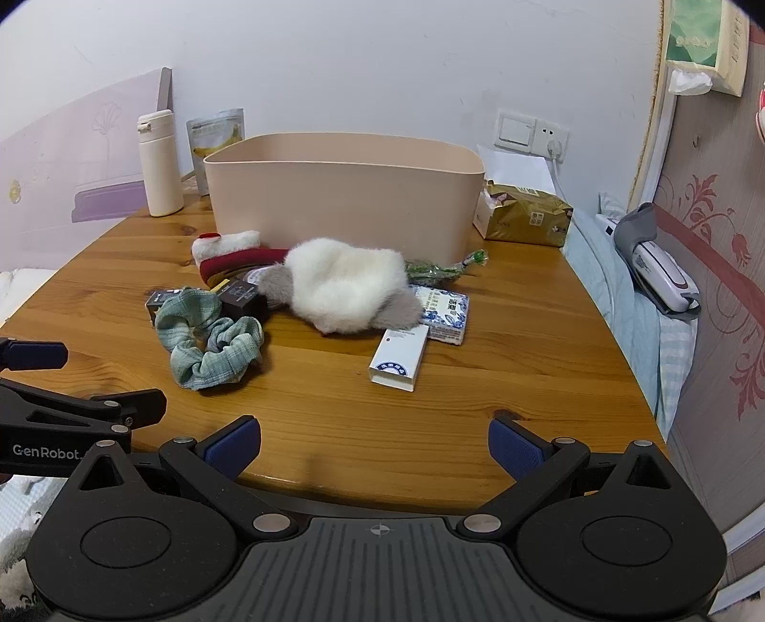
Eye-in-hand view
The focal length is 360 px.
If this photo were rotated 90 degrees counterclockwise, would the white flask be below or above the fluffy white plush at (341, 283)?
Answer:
below
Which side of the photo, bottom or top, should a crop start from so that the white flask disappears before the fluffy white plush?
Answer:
top
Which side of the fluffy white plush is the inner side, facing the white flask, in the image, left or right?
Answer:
left
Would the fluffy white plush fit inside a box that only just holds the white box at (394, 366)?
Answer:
no
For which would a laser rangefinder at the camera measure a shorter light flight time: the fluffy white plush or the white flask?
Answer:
the fluffy white plush
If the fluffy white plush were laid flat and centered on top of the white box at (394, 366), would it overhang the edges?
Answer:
yes
